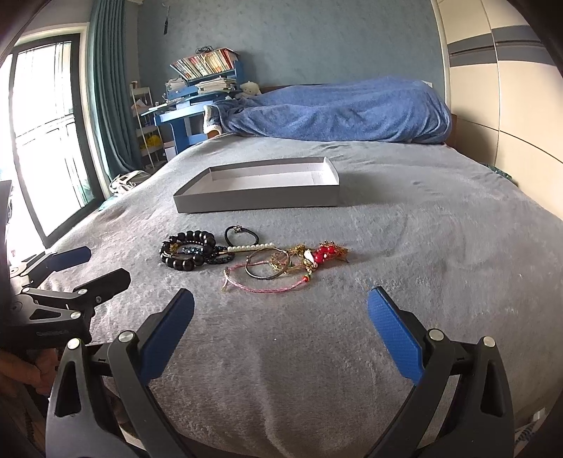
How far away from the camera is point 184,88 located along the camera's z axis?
1.552m

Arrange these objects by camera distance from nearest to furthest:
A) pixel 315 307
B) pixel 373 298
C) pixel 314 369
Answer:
pixel 373 298
pixel 314 369
pixel 315 307

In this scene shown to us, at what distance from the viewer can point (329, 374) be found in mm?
125

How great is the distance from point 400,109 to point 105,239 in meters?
1.232

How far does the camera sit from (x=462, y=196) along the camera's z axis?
337 mm

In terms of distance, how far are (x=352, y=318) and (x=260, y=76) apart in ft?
6.673

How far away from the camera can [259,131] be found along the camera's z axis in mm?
1099

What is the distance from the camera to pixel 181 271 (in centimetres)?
23.8

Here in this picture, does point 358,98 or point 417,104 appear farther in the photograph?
point 358,98

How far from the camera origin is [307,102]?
44.54 inches

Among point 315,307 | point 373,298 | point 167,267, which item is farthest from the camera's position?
point 167,267

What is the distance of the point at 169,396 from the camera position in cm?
10.9

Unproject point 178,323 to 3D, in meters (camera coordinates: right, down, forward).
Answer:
(-0.047, 0.044, 0.088)

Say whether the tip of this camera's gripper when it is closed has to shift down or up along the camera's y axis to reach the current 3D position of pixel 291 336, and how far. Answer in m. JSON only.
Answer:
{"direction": "down", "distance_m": 0.046}

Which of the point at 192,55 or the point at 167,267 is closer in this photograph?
the point at 167,267

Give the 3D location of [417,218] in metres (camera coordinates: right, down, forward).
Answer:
(0.217, -0.020, 0.287)

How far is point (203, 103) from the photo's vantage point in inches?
54.03

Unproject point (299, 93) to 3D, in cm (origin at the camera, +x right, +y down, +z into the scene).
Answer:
(13.0, -86.6, 116.6)

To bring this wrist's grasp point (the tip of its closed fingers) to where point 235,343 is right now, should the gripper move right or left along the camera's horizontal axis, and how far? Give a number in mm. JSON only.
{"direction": "left", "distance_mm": 34}

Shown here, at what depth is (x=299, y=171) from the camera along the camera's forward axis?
0.496 meters

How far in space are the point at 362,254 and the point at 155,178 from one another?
0.648m

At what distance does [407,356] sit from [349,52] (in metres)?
2.091

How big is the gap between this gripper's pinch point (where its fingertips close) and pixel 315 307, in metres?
0.064

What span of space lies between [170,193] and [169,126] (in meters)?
1.955

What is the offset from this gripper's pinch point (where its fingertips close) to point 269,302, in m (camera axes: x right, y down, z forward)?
(-0.010, 0.027, 0.057)

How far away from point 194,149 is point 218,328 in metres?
0.853

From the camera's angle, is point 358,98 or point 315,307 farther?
point 358,98
